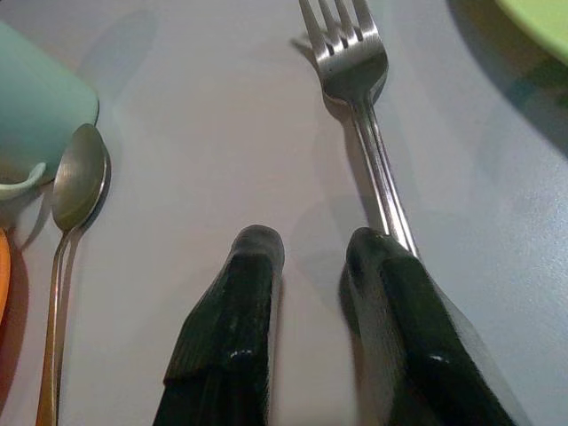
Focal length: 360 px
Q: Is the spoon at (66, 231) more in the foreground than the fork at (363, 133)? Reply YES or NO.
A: NO
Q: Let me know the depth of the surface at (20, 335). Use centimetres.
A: Looks like 16.8 centimetres.
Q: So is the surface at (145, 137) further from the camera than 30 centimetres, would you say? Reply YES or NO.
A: NO
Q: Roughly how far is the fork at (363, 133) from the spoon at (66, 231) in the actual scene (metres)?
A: It's about 0.149 metres.
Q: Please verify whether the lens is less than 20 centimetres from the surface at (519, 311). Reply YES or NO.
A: YES
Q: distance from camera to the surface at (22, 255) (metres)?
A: 0.193 metres, roughly.
